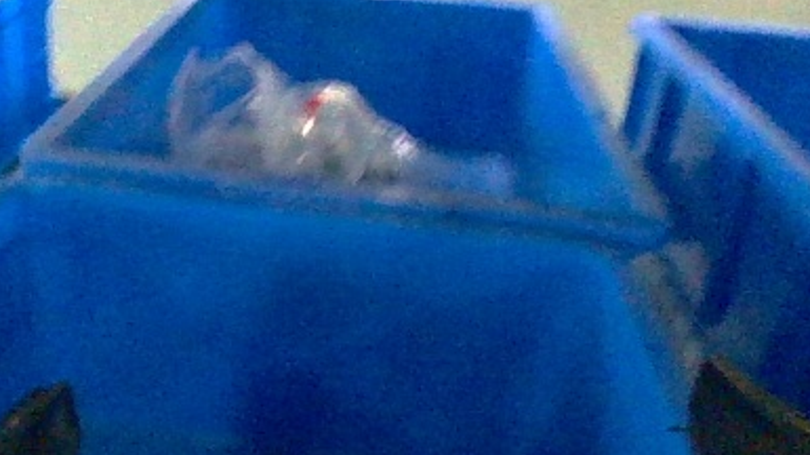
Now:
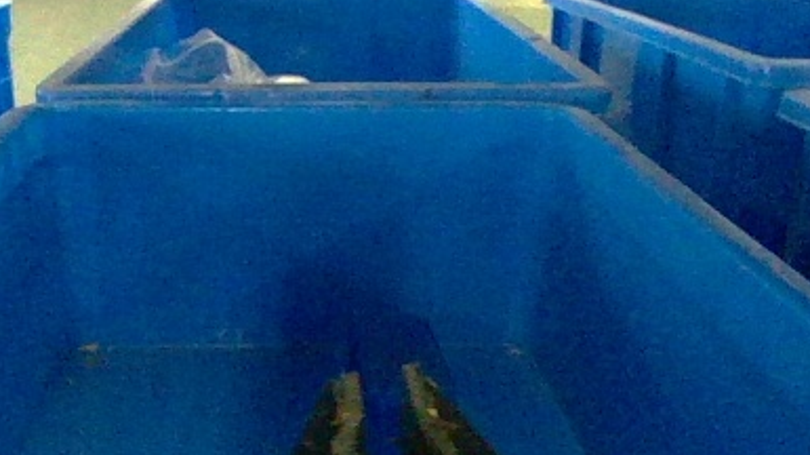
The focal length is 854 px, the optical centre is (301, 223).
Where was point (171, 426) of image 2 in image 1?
out of view
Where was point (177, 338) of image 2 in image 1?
[152, 425]
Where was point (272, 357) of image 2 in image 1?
out of view
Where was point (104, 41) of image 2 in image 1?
[123, 63]
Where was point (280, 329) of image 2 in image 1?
[261, 433]
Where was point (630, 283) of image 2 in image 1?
out of view
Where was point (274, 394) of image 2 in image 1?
out of view
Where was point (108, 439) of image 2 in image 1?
out of view
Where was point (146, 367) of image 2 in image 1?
out of view
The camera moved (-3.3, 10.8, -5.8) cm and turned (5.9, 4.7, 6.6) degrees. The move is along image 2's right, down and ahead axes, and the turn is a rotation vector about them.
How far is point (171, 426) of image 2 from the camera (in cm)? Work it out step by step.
In image 1: out of view, so can't triangulate
Depth by eye ≈ 46.6 cm
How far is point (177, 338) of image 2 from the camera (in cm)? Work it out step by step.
In image 1: (152, 425)
Lens distortion: small
Corrected for the turn = (152, 425) rotated by (-5.9, -4.7, -6.6) degrees = (104, 546)
Shift in y = 546 − 338 = 208 px
Pixels from centre = 546 − 223 = 323 px
Depth = (focal length × move down − pixels from centre × move ahead) ÷ shift = (854 × 10.8 − 323 × (-5.8)) ÷ 208 = (9223.2 − (-1873.4)) ÷ 208 = 11096.6 ÷ 208 = 53.3 cm
